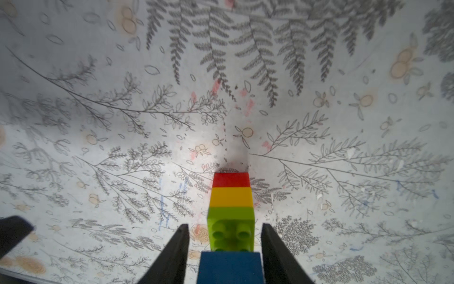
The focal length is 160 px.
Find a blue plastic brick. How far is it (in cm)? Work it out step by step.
Position in the image: (224, 267)
Edges: (199, 267), (261, 267)
Size in the image = 261 − 199 = 62 px
True size ≈ 3.1 cm
Distance = focal length × true size / size in the image = 160 × 3.1 / 62 = 8.0 cm
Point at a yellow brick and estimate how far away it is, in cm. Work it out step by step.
Position in the image: (226, 196)
Edges: (210, 197), (252, 197)
Size in the image = 252 − 210 = 42 px
True size ≈ 3.1 cm
Distance = focal length × true size / size in the image = 160 × 3.1 / 42 = 11.8 cm
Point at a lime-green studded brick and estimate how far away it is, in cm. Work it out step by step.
Position in the image: (230, 222)
Edges: (208, 228), (254, 229)
Size in the image = √((254 − 208)² + (229 − 228)²) = 46 px
True size ≈ 3.0 cm
Distance = focal length × true size / size in the image = 160 × 3.0 / 46 = 10.4 cm
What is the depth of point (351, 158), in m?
0.135
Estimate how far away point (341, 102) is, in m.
0.117
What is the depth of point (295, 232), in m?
0.173
